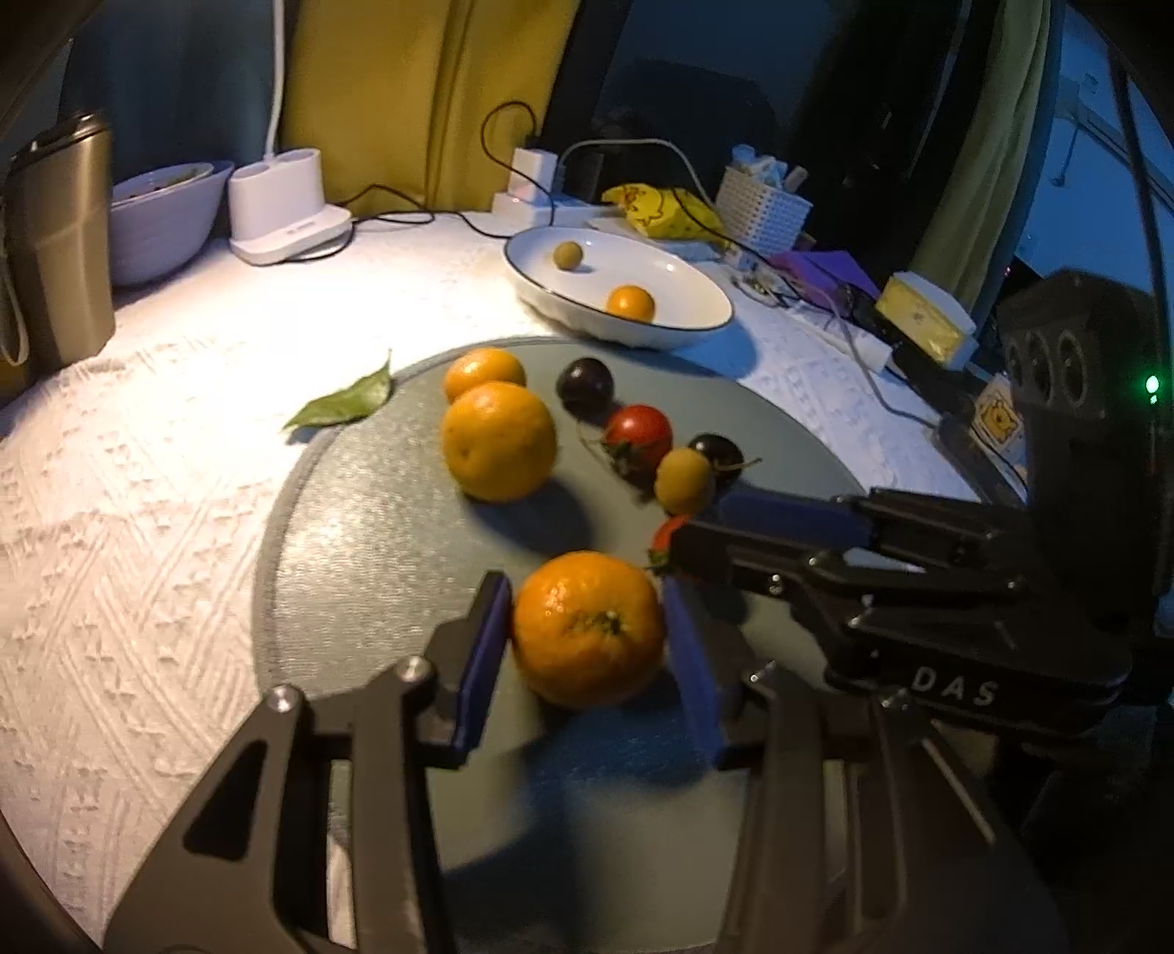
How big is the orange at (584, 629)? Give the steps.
Actual size ≈ 3.9 cm
Edge pixels: (513, 639), (662, 619)
Apparent size = sqrt((662 - 513)^2 + (639 - 619)^2) = 150 px
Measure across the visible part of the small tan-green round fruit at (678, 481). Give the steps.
Actual size ≈ 2.5 cm
Edge pixels: (654, 481), (715, 481)
Apparent size = 715 - 654 = 61 px
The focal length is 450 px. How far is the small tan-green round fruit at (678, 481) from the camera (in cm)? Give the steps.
Depth = focal length * actual size / apparent size = 450 * 2.5 / 61 = 18.4 cm
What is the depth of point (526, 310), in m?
0.29
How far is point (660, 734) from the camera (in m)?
0.13
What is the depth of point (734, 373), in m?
0.30
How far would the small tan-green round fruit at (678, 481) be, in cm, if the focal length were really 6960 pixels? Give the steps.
Depth = focal length * actual size / apparent size = 6960 * 2.5 / 61 = 285.2 cm
